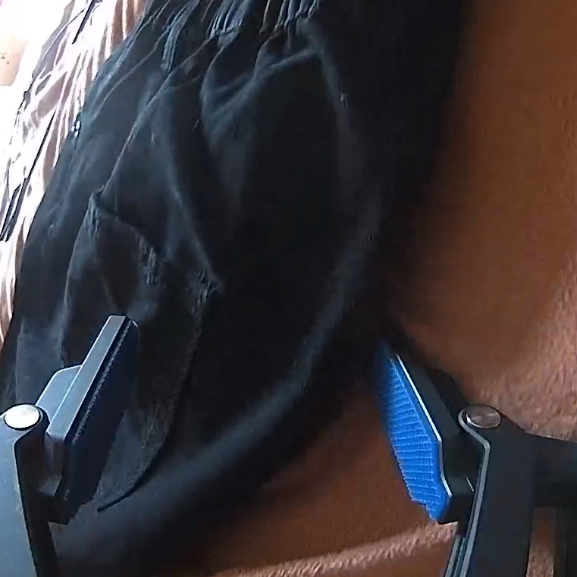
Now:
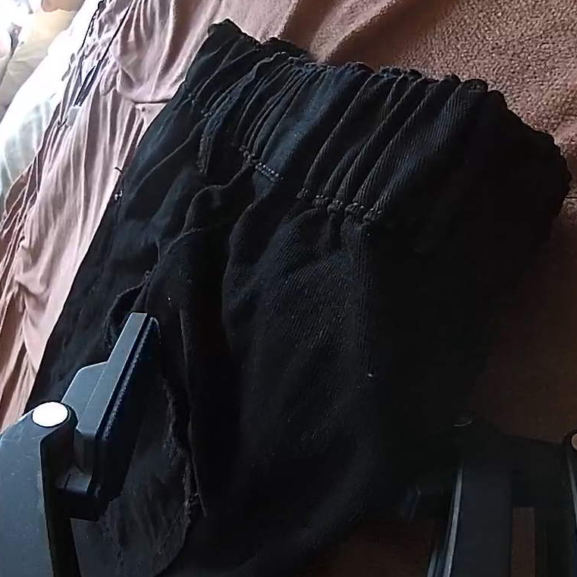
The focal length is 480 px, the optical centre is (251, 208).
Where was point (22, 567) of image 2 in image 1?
on the gripper
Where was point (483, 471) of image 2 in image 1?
on the gripper
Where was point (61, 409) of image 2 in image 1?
on the gripper
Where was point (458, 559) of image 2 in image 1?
on the gripper
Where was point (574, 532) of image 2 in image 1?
on the gripper
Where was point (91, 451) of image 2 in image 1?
on the gripper
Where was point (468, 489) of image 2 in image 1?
on the gripper
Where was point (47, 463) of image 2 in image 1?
on the gripper
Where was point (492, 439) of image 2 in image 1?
on the gripper
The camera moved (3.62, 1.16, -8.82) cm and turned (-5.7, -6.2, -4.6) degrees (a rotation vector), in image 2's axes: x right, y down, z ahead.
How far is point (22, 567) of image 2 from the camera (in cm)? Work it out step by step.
In image 1: it moves with the camera, so can't triangulate
Depth by eye ≈ 4.3 cm
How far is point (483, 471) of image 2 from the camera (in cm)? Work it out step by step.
In image 1: it moves with the camera, so can't triangulate
Depth by eye ≈ 6.0 cm
